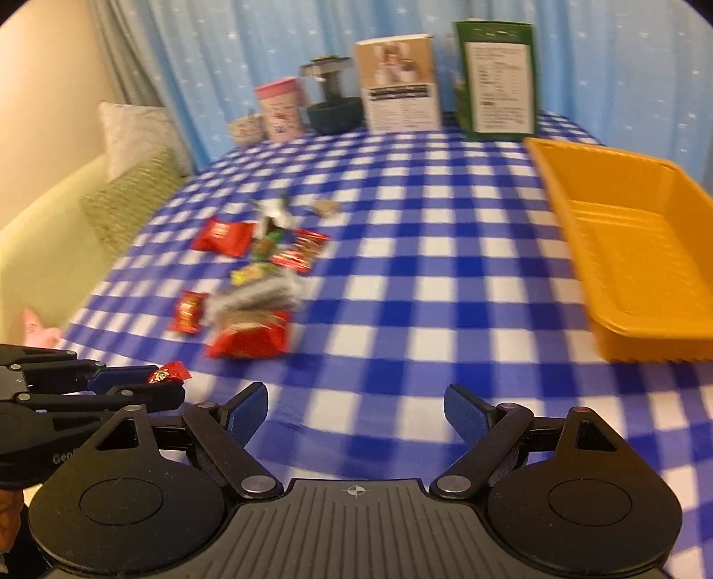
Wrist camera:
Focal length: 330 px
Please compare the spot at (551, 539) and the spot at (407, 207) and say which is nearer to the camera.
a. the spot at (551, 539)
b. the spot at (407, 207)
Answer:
a.
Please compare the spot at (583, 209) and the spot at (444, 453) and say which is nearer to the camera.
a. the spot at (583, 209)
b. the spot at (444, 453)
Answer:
b.
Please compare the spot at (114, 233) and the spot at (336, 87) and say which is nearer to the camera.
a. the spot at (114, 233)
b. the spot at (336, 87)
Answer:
b.
